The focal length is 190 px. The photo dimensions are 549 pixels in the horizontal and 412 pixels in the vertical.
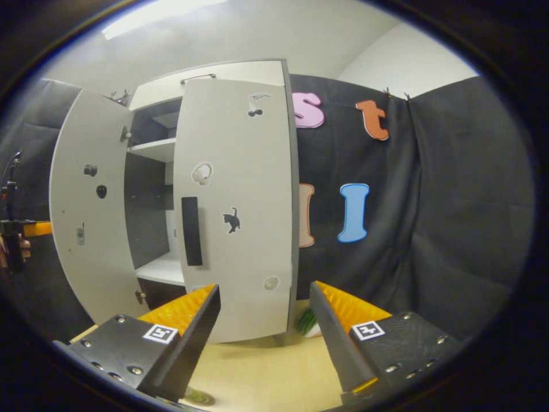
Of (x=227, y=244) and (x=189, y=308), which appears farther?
(x=227, y=244)

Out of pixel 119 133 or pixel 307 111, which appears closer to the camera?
pixel 119 133

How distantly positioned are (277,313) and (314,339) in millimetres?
367

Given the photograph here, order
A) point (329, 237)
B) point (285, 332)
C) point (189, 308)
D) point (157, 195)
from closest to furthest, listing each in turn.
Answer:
point (189, 308)
point (285, 332)
point (157, 195)
point (329, 237)

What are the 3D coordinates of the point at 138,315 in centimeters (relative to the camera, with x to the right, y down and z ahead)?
(-44.8, 41.5, 37.7)

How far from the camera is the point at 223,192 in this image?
403 millimetres

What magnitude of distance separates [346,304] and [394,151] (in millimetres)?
1008

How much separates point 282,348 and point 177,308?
73.1 cm

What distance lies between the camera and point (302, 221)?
80.6 centimetres

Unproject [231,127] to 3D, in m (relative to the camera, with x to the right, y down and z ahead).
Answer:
(-0.098, -0.211, 0.387)

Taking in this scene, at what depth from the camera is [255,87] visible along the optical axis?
393 mm

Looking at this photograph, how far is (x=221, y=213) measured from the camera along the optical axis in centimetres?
40.5

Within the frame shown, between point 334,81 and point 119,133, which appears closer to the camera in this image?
point 119,133

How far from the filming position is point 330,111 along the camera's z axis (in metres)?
0.757

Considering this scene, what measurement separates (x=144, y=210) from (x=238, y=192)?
417 mm

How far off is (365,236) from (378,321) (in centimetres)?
88.0

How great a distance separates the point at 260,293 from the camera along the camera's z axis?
0.435 metres

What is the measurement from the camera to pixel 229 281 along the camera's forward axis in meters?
0.422

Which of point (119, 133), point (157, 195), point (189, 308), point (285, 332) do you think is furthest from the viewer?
point (157, 195)

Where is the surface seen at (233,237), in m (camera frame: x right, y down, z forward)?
(-0.097, 0.085, 0.416)

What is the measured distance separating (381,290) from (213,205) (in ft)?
3.718

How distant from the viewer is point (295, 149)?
0.420 metres

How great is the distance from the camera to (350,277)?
2.843ft
